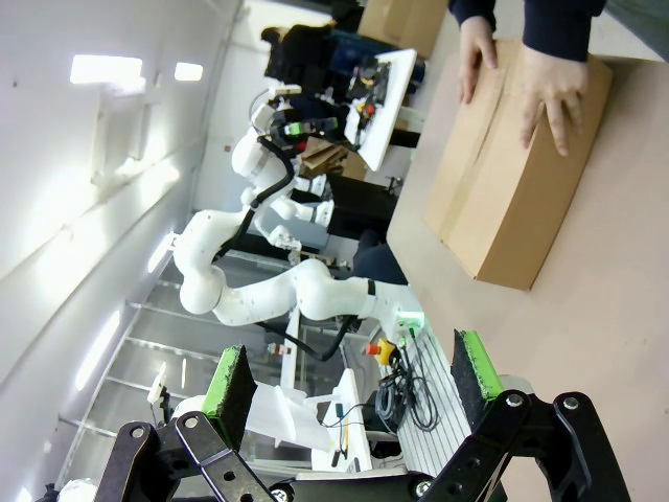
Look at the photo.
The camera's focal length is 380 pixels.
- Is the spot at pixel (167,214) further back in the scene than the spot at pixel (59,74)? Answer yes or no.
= Yes
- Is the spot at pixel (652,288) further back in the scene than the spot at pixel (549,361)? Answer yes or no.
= No
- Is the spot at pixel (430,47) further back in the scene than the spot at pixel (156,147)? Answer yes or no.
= No
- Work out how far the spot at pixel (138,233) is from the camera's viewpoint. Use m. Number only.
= 4.08
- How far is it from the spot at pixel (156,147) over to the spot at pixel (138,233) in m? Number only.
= 1.03
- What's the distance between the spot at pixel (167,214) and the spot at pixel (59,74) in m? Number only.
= 3.49
